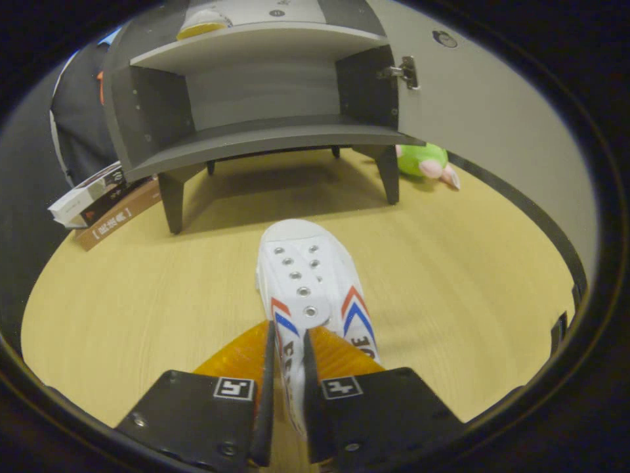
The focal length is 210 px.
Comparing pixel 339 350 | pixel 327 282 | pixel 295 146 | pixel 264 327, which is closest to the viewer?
pixel 339 350

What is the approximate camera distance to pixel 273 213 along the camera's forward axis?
1.046 ft

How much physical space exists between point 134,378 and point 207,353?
86 mm

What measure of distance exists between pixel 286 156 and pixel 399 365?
565 mm

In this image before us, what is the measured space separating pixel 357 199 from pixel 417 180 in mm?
183

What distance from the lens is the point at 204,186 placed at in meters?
0.411

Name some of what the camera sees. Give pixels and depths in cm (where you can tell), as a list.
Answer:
- yellow sole (203, 27)
- pale wooden floor (130, 309): 15.9 cm

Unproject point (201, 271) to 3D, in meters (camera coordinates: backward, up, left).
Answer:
(-0.218, -0.046, 0.128)

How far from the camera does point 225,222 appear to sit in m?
0.302

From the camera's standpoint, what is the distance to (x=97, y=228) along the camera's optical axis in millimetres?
245

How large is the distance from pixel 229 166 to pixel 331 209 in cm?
34.0

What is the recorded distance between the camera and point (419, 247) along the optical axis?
26.1cm

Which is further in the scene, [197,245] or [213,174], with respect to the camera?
[213,174]

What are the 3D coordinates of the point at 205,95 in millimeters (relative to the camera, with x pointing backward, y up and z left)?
(-319, 354, 213)

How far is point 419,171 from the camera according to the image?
0.380 meters

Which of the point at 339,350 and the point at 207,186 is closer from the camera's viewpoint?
the point at 339,350

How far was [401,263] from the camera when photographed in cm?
23.8

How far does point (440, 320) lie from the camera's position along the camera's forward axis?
17.2 cm
